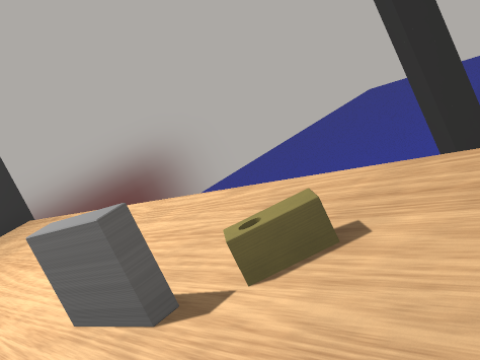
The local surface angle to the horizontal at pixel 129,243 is 90 degrees.
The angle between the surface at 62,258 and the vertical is 0 degrees.
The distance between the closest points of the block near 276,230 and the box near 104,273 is 5.0 centimeters.
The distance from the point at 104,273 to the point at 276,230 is 12.5 centimeters.
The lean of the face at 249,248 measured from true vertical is 0 degrees.
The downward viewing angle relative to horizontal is 10 degrees.
